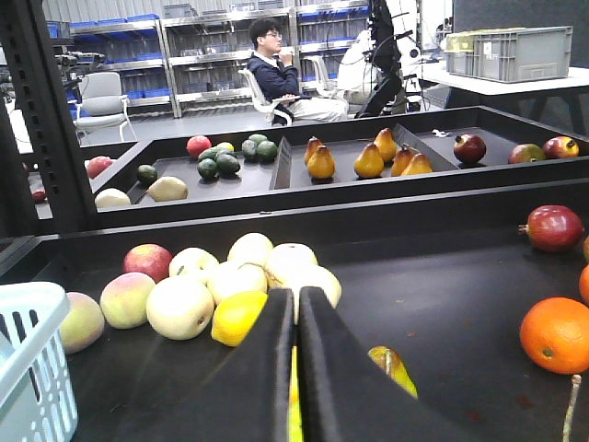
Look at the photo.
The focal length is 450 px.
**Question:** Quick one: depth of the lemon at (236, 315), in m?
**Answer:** 0.560 m

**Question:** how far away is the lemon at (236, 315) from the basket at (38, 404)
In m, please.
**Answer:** 0.226 m

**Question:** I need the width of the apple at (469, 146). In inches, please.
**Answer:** 3.1 in

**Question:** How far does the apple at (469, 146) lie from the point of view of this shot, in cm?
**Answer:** 116.4 cm

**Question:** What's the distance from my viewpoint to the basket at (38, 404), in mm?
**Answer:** 394 mm

